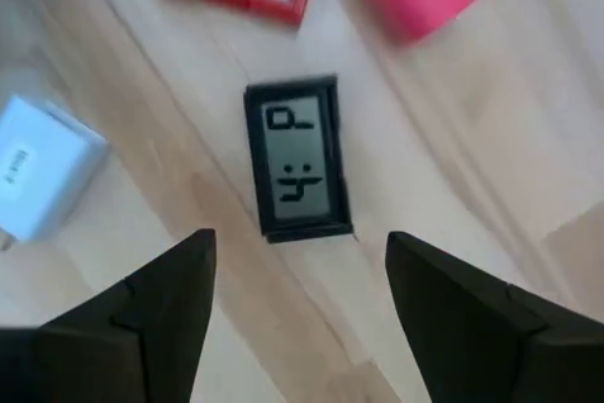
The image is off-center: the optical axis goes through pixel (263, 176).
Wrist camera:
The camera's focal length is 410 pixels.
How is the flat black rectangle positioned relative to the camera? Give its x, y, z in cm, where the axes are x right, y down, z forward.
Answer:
(1.4, -0.7, 15.6)
